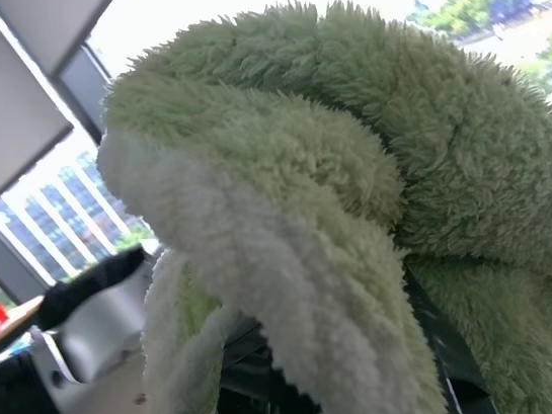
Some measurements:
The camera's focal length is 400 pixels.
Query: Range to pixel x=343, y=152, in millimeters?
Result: I'd say 62 mm.
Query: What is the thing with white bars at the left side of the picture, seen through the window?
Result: A white railing
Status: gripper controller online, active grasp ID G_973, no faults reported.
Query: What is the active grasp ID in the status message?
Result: The active grasp ID is G_973.
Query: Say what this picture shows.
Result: A fuzzy pale green fabric hangs in folds close to the camera in a room with bright windows.
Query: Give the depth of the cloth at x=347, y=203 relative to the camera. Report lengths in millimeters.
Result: The camera is 62 mm from the cloth at x=347, y=203.
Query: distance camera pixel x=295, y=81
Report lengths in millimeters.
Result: I'd estimate 66 mm.
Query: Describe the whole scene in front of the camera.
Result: A fluffy, pale green and whitish piece of fabric is draped and folded close to the camera, over something black. Behind it are bright windows with blinds, white railings and some greenery outside. The view is tilted, and part of a grey and black object shows at the lower left.
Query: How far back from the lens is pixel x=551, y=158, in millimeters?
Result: About 71 mm.
